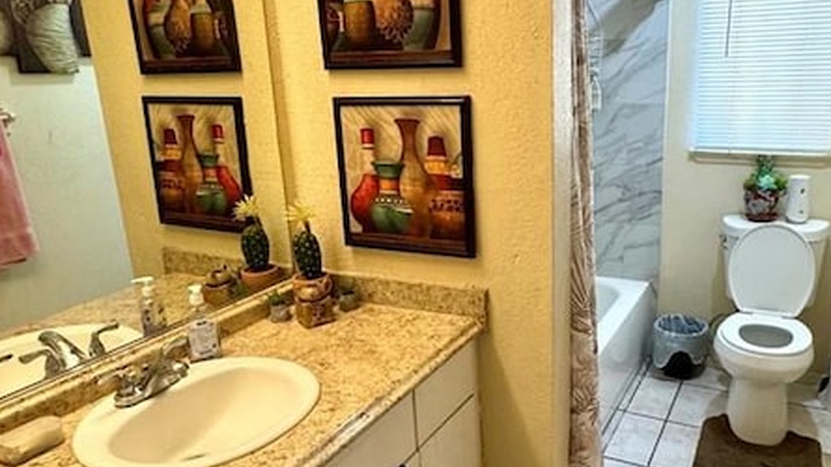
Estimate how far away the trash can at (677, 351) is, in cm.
320.1
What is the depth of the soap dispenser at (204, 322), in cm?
159.9
